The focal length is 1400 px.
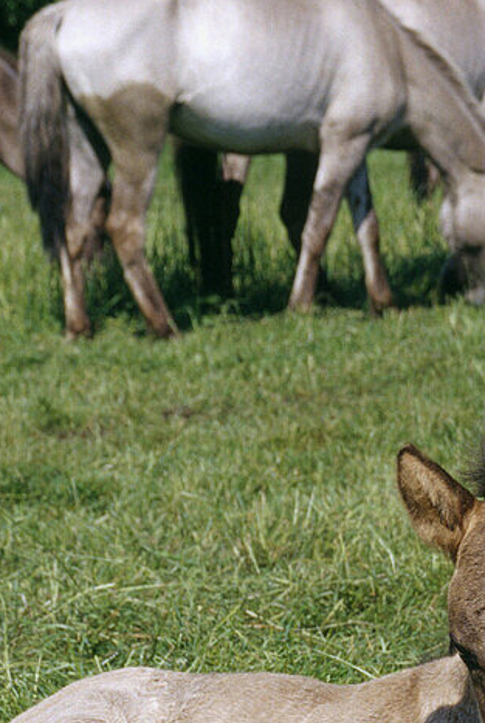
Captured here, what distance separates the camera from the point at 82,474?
6450 mm

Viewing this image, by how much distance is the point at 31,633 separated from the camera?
4.83 m

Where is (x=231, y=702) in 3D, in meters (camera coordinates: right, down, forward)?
(-0.03, 0.87, 3.52)

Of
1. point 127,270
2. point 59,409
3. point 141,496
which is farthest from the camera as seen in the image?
point 127,270

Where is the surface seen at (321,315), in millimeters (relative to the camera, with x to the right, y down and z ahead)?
(572, -330, 10144)

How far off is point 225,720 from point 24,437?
396cm

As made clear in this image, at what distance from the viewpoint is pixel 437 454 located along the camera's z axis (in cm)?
633

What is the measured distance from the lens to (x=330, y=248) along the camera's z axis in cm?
1224

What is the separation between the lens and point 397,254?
40.6ft

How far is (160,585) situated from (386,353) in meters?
3.78

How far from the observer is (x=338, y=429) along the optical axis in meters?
6.97

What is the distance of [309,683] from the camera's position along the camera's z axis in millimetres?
3631

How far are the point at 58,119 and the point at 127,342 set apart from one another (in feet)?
5.86

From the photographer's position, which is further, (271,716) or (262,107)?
(262,107)

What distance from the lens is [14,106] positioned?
12425 mm

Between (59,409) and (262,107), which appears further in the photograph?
(262,107)

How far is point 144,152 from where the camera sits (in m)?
9.91

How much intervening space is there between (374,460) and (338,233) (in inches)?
252

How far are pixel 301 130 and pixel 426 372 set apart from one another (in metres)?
3.14

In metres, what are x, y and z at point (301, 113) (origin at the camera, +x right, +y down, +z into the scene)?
(0.43, -1.80, 10.42)

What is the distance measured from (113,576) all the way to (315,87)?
19.8ft

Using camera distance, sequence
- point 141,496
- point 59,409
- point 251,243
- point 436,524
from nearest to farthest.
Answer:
point 436,524 → point 141,496 → point 59,409 → point 251,243

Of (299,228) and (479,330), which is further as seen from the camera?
(299,228)
